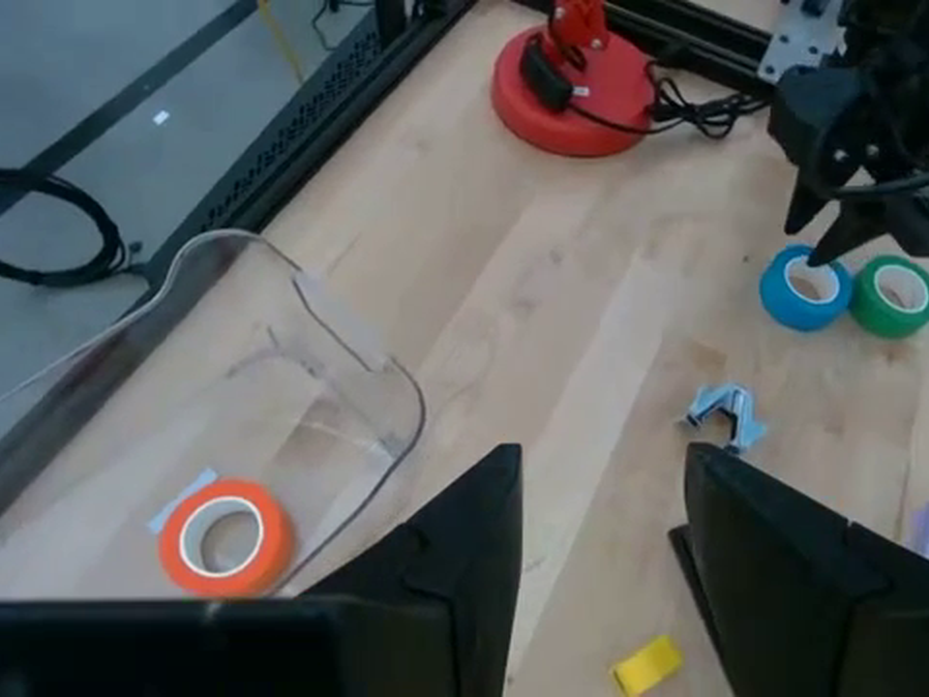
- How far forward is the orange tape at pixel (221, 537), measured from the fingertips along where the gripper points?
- About 19.6 centimeters.
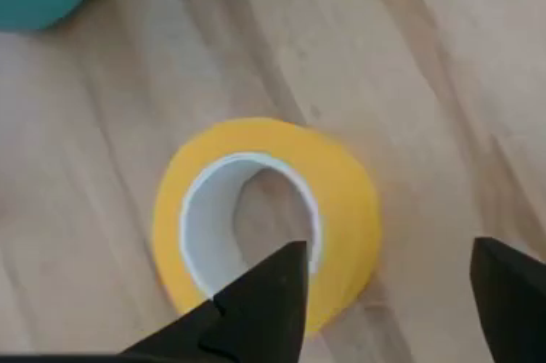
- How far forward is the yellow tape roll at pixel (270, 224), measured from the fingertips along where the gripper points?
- About 3.6 centimeters.
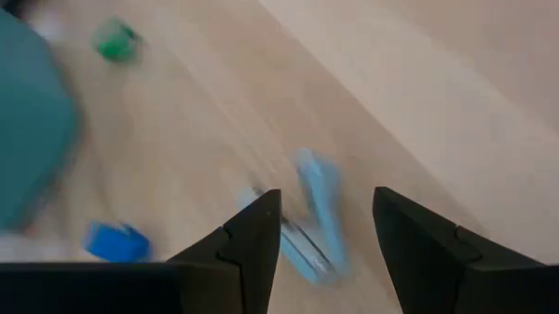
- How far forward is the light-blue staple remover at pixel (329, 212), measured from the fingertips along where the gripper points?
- About 3.6 centimeters.
